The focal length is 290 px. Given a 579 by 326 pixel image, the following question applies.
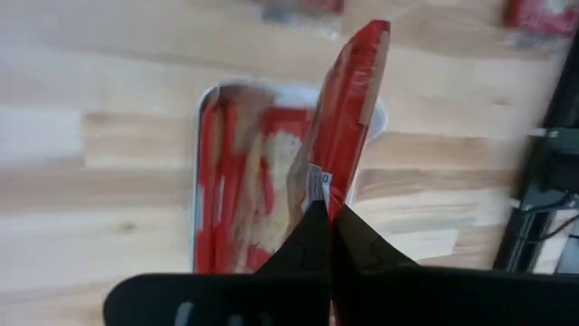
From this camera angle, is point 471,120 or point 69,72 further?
point 471,120

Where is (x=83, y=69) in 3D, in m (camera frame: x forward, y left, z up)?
(0.210, 0.152, 0.070)

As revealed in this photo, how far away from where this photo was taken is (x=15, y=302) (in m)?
0.238

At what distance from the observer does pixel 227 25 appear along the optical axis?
9.21 inches

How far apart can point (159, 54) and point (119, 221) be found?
0.143 meters

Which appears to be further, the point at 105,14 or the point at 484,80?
the point at 484,80

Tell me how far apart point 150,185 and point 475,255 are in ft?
1.530

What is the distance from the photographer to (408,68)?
0.305 metres

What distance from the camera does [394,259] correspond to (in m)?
0.064

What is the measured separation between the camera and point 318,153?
0.103 m

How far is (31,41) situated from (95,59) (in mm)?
37

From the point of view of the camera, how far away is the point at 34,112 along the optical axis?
0.207m

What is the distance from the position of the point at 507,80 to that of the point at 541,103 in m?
0.084

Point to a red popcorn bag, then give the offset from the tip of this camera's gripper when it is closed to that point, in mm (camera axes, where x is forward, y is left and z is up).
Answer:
(348, 108), offset (-12, -8, 38)

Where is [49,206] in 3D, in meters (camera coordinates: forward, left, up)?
(0.227, 0.191, -0.031)

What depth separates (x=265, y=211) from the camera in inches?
10.81

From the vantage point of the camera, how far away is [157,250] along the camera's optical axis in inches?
10.59

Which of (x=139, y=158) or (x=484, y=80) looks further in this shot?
(x=484, y=80)
